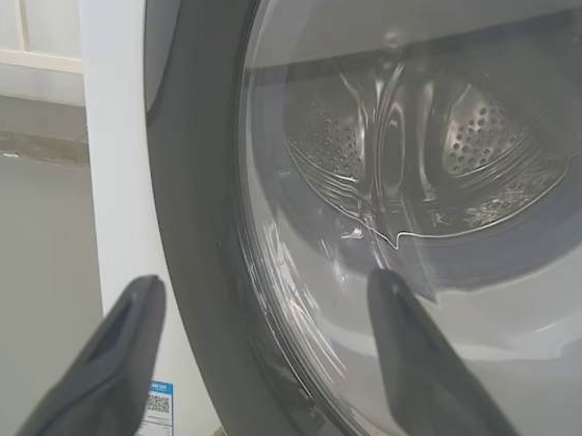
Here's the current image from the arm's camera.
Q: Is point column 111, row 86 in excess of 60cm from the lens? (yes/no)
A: no
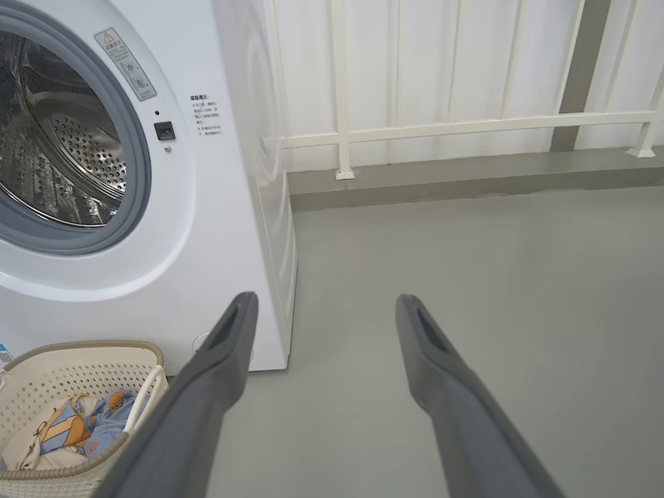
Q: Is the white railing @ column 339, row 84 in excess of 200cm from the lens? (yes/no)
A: no
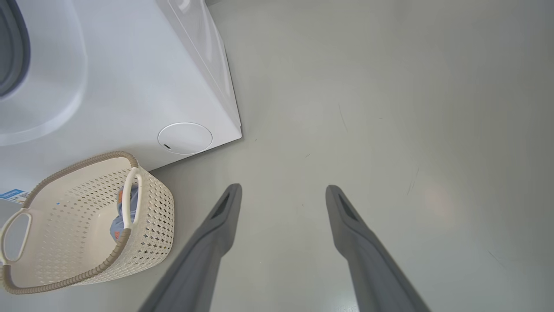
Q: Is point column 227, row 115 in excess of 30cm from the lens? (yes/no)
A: yes
